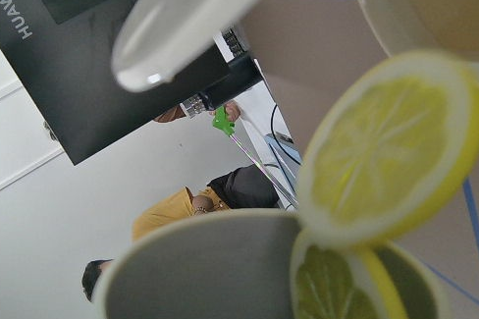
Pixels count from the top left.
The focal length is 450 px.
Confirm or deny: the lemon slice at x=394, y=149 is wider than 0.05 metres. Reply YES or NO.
YES.
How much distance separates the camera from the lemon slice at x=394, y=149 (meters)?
0.129
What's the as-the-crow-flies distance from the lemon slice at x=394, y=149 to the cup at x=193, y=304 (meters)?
0.080
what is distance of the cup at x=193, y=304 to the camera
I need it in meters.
0.149
